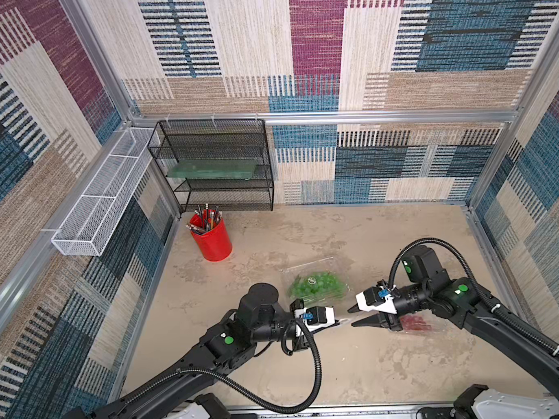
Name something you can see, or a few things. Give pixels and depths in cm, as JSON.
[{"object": "green tray on shelf", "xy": [191, 169], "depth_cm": 100.0}, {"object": "red pen cup", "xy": [209, 231], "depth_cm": 97.1}, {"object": "pens in cup", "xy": [206, 220], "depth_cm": 100.8}, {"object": "black wire mesh shelf", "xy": [204, 162], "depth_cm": 109.2}]
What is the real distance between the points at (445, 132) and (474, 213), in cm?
41.0
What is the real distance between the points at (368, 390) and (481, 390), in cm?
26.9
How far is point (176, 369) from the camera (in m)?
0.499
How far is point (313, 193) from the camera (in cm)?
123.5
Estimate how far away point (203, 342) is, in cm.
54.9
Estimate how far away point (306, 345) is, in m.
0.612
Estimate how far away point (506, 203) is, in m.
1.061
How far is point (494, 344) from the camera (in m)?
0.512
